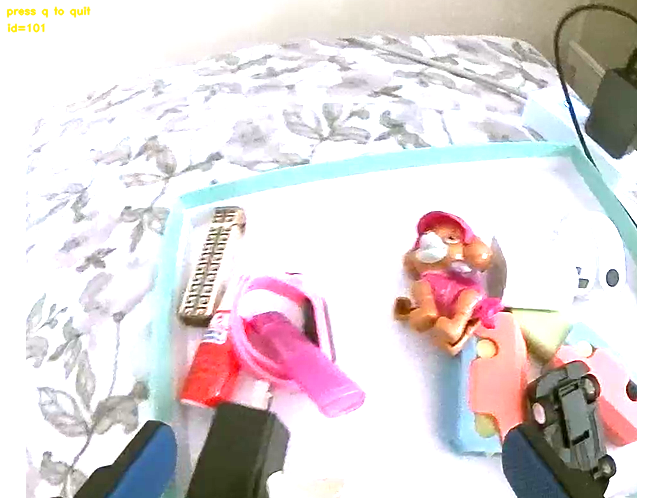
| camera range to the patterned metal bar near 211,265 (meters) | 0.221 |
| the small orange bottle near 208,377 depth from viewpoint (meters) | 0.174 |
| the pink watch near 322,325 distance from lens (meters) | 0.187 |
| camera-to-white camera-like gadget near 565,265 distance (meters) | 0.178 |
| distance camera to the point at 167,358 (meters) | 0.184 |
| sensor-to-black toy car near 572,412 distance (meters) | 0.135 |
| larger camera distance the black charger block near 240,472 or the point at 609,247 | point at 609,247 |
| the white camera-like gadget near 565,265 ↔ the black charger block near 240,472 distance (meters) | 0.182 |
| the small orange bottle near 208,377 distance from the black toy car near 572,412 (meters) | 0.168 |
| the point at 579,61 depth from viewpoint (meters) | 0.435 |
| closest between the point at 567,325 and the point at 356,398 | point at 356,398 |
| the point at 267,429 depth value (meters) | 0.141 |
